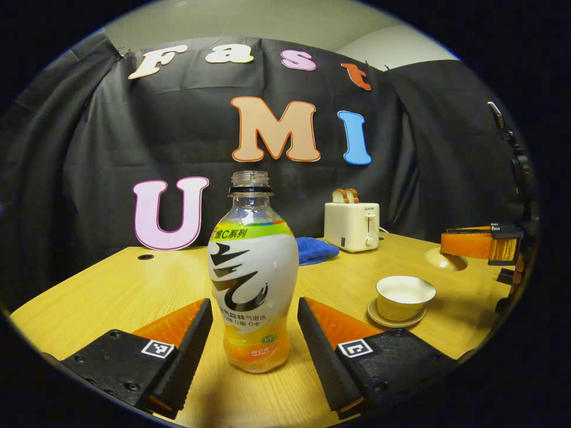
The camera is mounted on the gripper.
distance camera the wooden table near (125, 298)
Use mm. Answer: 208mm from the camera.
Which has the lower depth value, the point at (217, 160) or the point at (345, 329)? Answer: The point at (345, 329) sits closer.
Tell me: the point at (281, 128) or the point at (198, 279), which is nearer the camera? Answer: The point at (198, 279).
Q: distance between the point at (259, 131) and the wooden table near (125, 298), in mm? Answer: Best guess: 689mm.
